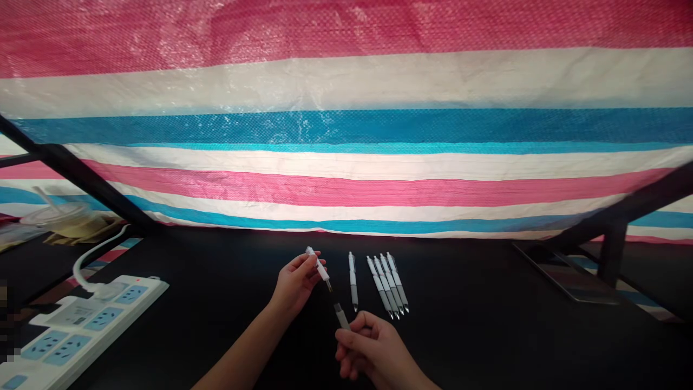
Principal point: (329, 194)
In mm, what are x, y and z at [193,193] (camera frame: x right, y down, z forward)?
(-267, -3, 331)

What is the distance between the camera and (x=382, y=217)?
0.338 metres

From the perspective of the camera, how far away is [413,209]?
315 mm

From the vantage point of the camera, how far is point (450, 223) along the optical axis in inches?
14.24

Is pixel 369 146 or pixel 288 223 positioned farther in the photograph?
pixel 288 223

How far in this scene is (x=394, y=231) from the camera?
38.7 centimetres

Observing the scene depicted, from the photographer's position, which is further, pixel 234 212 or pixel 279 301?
pixel 234 212

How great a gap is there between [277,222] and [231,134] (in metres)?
0.237

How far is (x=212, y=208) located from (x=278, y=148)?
23.9cm

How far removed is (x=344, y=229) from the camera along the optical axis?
38.3cm

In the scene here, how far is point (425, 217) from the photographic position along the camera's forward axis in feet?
1.095

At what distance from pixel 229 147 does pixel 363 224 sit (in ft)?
1.017

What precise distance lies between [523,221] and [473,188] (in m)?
0.229

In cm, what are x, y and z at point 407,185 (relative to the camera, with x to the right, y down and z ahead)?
(12.5, -2.0, 27.3)

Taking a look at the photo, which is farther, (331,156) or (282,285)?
(282,285)

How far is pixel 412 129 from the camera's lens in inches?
7.93

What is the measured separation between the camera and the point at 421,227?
0.374 meters

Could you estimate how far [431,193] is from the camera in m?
0.289

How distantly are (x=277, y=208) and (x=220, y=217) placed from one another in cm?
16.2

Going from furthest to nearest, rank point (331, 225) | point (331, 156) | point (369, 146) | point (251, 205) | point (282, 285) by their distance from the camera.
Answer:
point (331, 225)
point (251, 205)
point (282, 285)
point (331, 156)
point (369, 146)

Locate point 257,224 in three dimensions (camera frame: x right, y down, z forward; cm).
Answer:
(-16.6, 9.1, 38.6)

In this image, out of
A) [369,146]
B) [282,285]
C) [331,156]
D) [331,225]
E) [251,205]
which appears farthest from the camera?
[331,225]

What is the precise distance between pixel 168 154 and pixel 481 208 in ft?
1.941
